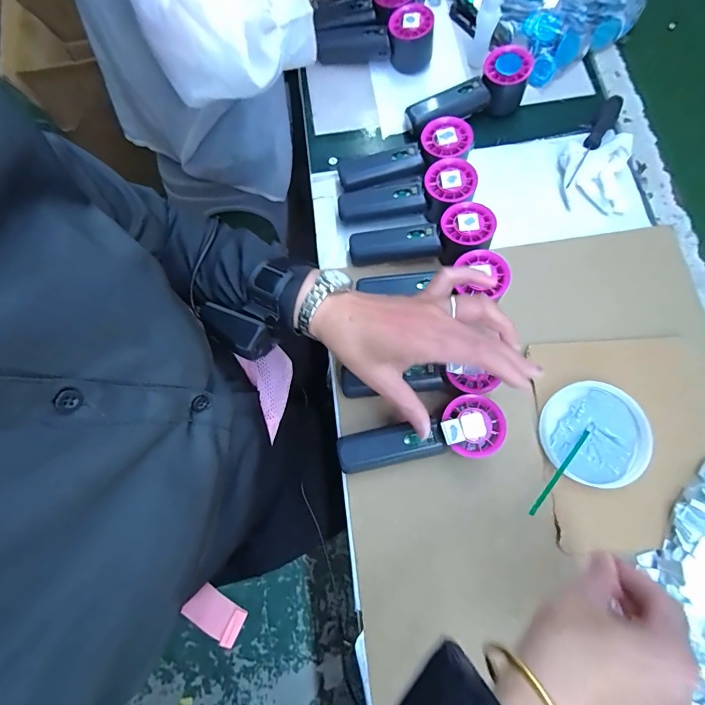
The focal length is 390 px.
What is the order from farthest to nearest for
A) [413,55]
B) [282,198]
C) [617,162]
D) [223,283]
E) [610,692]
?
[282,198] → [413,55] → [617,162] → [223,283] → [610,692]

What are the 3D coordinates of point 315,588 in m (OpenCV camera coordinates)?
(-0.097, 0.618, 1.019)

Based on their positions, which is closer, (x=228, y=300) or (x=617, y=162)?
(x=228, y=300)

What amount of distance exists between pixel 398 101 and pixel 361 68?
2.66 inches

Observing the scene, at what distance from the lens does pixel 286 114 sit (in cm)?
66.3

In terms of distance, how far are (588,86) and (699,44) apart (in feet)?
0.629

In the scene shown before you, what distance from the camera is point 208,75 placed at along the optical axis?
16.21 inches

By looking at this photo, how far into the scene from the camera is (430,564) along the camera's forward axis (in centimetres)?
41.0

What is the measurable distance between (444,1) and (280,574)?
123.7cm

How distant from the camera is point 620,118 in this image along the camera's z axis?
1.680 ft

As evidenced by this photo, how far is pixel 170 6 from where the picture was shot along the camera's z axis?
37.5 cm

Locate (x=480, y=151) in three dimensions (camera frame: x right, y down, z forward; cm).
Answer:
(16.7, -26.4, 50.8)

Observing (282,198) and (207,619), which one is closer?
(207,619)

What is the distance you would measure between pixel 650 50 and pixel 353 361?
0.687 meters

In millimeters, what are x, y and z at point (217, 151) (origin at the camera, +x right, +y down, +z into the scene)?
(-251, -375, 726)

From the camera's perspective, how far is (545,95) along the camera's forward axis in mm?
526

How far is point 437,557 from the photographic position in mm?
412

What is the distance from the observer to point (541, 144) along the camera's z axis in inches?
19.83

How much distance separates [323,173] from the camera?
19.51 inches

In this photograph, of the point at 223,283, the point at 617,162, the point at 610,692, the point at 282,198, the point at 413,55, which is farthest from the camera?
the point at 282,198

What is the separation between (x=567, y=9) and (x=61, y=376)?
28.24 inches

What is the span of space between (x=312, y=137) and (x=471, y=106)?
0.679 feet

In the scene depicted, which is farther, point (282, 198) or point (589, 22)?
point (282, 198)
